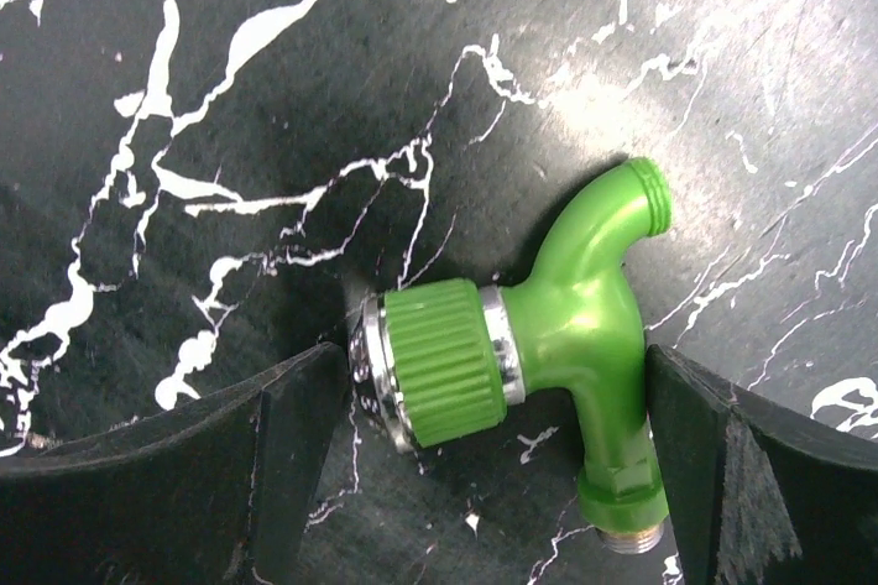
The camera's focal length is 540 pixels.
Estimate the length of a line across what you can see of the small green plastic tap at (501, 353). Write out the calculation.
Physical span ≈ 7.2 cm
Endpoints: (351, 351), (643, 355)
Span in the image = √((643 − 351)² + (355 − 351)²) = 292 px
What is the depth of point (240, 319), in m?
0.148
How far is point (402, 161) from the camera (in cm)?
13.8
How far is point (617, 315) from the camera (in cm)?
13.3
